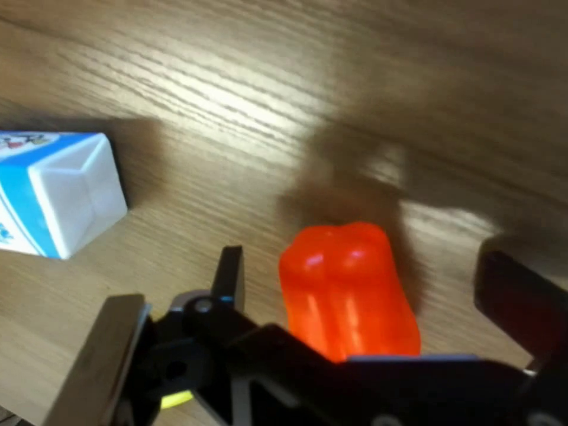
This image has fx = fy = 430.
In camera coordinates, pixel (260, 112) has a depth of 15.8 cm.
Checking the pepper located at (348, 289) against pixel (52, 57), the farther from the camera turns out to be pixel (52, 57).
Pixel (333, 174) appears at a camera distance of 15.9 cm.
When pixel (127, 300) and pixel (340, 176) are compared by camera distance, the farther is pixel (340, 176).
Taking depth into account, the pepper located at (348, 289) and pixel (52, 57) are 15.1 cm apart.
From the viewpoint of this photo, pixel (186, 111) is 16.8 cm away.
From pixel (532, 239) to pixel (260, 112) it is 10.3 cm.
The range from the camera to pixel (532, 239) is 14.5 cm.
